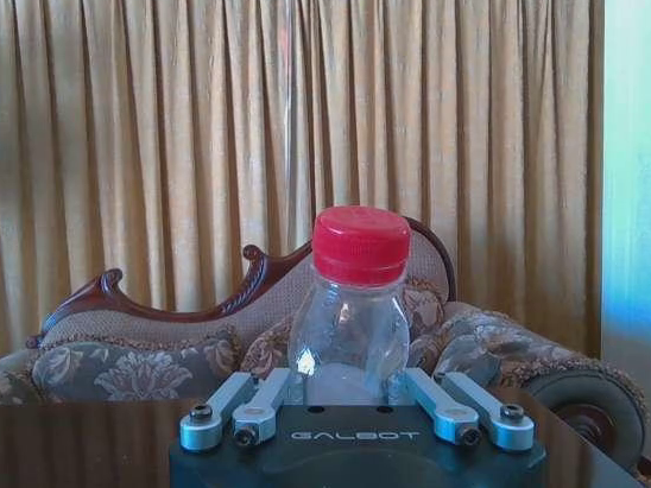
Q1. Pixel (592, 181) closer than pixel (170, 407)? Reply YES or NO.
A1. NO

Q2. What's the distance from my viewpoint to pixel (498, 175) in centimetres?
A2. 248 centimetres

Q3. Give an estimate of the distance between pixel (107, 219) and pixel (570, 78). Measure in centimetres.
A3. 250 centimetres

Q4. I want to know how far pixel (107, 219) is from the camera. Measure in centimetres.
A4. 234 centimetres

